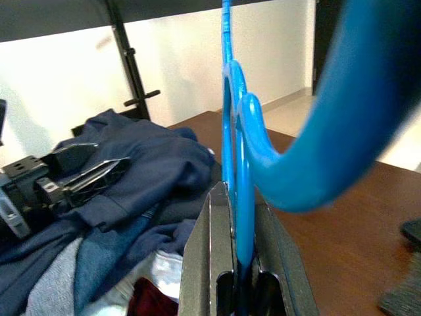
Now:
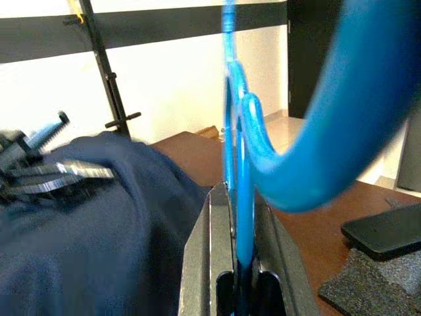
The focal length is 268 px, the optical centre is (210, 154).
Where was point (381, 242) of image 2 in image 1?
out of view
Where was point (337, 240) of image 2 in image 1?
[394, 242]
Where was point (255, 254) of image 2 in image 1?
on the gripper
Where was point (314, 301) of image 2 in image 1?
on the gripper
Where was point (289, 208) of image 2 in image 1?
on the gripper
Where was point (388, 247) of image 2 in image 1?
out of view
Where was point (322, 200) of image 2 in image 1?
on the gripper
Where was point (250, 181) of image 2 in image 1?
on the gripper
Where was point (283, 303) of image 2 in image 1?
on the gripper
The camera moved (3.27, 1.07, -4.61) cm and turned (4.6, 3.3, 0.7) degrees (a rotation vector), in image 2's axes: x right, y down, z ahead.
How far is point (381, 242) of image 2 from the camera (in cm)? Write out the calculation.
In image 1: out of view, so can't triangulate
Depth ~ 35.6 cm
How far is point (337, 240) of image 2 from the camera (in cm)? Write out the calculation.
In image 1: (394, 242)
Lens distortion: small
Corrected for the turn = (394, 242) rotated by (-4.6, -3.3, -0.7) degrees = (378, 261)
Shift in x = 378 - 337 = 41 px
Pixels from centre = 378 - 210 = 168 px
Depth = (focal length * move right - pixels from centre * move ahead) / shift = (268 * 3.27 - 168 * (-4.61)) / 41 = (876.36 - (-774.48)) / 41 = 1650.84 / 41 = 40.3 cm
